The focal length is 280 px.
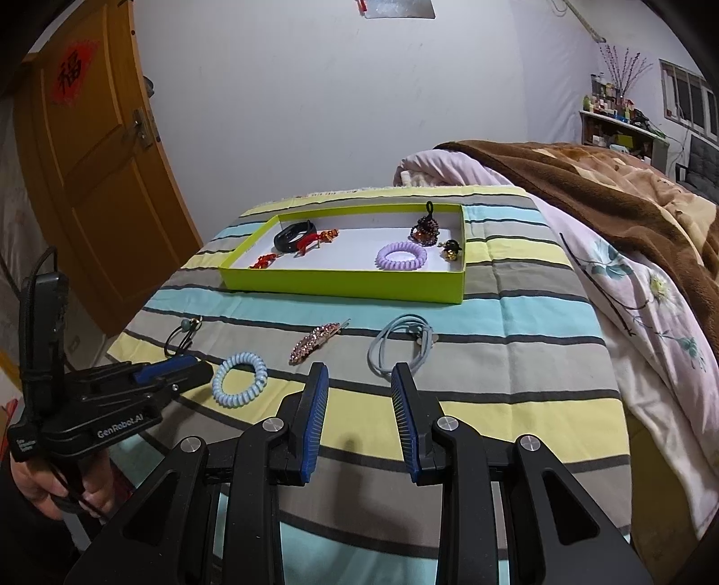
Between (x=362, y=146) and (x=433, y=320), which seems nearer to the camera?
(x=433, y=320)

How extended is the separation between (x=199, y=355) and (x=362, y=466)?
19.5 centimetres

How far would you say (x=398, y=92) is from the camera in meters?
1.07

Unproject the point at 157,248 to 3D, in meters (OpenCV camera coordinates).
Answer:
(-0.887, -0.237, 0.975)

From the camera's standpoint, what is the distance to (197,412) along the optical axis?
0.19 metres

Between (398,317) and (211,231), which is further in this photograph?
(211,231)

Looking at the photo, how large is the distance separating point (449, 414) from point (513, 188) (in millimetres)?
420

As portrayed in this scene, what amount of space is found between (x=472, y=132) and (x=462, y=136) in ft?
0.24

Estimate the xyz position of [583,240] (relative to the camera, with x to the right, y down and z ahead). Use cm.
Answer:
(35.8, -9.8, 32.1)

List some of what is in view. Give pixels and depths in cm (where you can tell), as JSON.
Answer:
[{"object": "lime green tray", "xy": [341, 283], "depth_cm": 25.3}, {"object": "wooden door", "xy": [99, 180]}, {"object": "pink floral quilt", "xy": [638, 306]}, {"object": "purple coil tie", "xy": [401, 256]}, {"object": "cluttered shelf", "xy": [620, 117]}, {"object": "brown blanket", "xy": [628, 197]}]

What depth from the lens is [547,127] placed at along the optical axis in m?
1.28

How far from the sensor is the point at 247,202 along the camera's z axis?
1.28 m

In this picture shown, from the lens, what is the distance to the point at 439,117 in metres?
1.19

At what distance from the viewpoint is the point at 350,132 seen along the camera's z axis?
117.0 centimetres

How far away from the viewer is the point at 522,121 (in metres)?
1.25

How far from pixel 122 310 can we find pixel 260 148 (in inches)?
45.90

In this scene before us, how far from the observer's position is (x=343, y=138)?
1184mm

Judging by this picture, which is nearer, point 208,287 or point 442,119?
point 208,287
